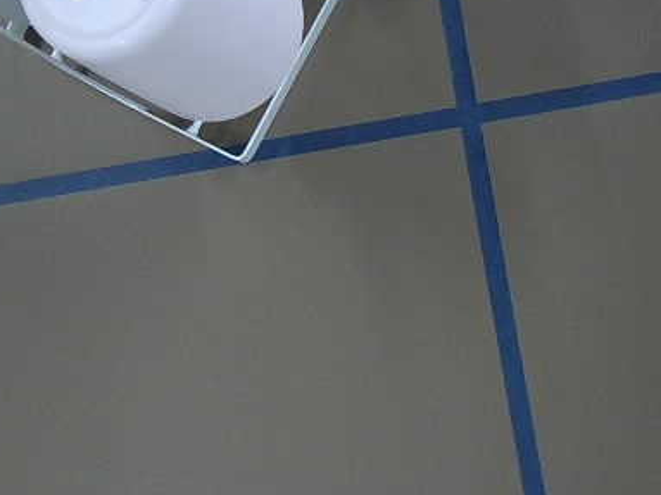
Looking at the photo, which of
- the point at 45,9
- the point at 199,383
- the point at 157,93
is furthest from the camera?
the point at 199,383

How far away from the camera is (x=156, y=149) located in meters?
0.401

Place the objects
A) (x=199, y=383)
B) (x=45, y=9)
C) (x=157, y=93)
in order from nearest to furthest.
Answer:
(x=45, y=9) → (x=157, y=93) → (x=199, y=383)

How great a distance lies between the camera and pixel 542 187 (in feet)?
1.239

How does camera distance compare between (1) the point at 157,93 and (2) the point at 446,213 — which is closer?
(1) the point at 157,93

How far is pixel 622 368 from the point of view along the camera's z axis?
1.219ft

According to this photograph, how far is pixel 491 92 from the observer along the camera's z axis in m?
0.381

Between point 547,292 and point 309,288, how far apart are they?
0.114 meters

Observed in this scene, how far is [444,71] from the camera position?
1.260ft

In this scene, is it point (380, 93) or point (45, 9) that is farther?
point (380, 93)

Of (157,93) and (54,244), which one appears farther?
(54,244)

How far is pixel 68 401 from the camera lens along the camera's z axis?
40.4cm

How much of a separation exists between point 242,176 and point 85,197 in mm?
79

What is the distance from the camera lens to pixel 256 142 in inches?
15.39

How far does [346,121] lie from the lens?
0.390 m

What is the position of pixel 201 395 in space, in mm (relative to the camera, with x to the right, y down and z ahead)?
(-62, 71, 396)

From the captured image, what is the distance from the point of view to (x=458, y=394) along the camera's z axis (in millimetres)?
381

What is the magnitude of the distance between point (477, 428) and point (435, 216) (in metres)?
0.102

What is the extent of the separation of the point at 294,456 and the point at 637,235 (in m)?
0.194

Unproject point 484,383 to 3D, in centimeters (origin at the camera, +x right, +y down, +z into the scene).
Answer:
(7.3, 6.5, 38.0)

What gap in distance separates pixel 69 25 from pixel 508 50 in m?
0.217

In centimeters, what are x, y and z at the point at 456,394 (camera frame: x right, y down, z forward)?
(6.0, 7.0, 38.1)

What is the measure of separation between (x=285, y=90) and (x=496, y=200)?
11.5 cm
